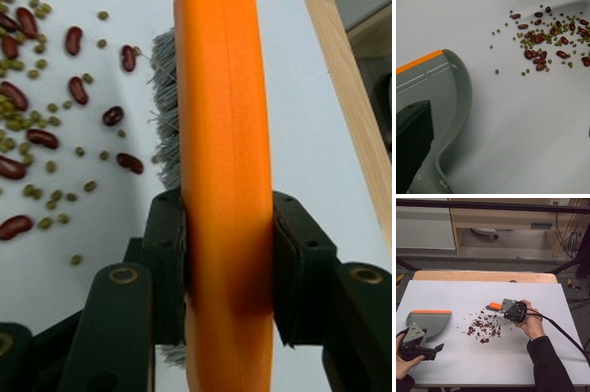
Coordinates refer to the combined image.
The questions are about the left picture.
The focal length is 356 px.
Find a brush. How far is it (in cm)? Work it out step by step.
Location: (224, 123)
Opposite edges: (182, 197), (272, 193)
Size in pixels = sqrt((272 - 182)**2 + (197 - 193)**2) = 90 px
Physical size ~ 2.2 cm
Depth = focal length * physical size / size in pixels = 356 * 2.2 / 90 = 8.7 cm
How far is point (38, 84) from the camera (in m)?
0.17
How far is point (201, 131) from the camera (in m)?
0.08
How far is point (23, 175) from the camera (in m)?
0.16
